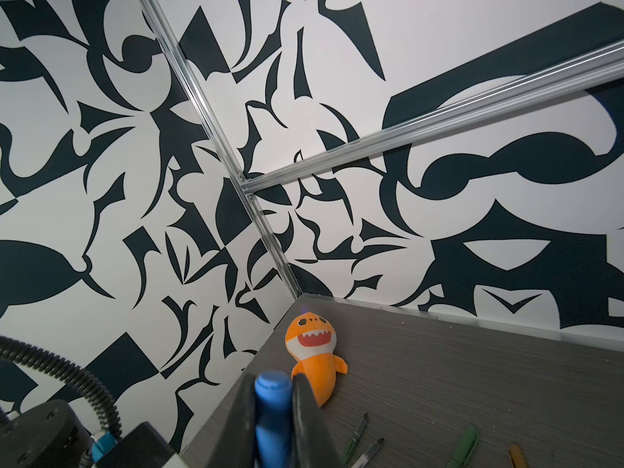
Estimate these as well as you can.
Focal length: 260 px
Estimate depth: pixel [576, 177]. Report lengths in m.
I'd say 0.431 m.
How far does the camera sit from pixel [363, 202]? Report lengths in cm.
Pixel [363, 202] sits about 63.4 cm away.
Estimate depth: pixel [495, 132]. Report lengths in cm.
Maybe 44.6 cm.
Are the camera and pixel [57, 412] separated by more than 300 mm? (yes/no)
No
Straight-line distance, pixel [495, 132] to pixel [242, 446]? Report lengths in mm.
Just about 519 mm.
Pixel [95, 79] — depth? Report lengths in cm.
I'd say 53.6 cm.
